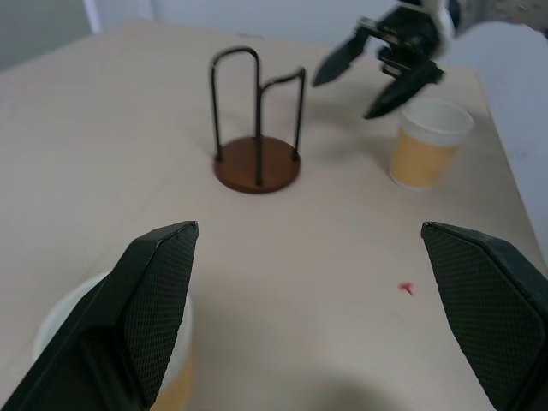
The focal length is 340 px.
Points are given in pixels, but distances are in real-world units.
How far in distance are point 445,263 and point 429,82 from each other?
26.0cm

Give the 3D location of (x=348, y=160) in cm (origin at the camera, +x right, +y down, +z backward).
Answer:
(8.9, -5.6, -41.0)

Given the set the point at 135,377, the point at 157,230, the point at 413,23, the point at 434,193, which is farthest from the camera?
the point at 434,193

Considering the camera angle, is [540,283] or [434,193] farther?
[434,193]

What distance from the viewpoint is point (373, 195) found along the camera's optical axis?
0.371m

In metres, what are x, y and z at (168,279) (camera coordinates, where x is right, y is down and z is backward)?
(-0.025, 0.017, -0.078)

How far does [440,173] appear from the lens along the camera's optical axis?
0.366 m

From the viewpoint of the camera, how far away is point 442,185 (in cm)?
38.4

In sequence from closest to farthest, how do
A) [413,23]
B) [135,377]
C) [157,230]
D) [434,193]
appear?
[135,377]
[157,230]
[413,23]
[434,193]

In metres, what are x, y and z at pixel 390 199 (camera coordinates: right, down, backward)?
(0.125, -0.007, -0.366)

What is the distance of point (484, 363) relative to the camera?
0.241 ft

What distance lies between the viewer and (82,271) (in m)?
0.296

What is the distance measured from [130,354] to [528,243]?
1.253 ft

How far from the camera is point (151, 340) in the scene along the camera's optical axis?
0.228 ft

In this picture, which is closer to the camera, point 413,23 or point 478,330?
point 478,330

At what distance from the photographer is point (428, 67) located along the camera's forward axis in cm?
29.4

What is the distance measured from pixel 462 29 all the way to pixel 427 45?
0.048m

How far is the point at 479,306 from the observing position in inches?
2.95

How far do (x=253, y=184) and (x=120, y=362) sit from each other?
0.313 metres

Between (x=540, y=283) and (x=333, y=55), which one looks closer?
(x=540, y=283)

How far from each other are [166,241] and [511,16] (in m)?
0.410

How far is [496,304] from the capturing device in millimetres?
69

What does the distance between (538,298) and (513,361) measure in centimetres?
1.4
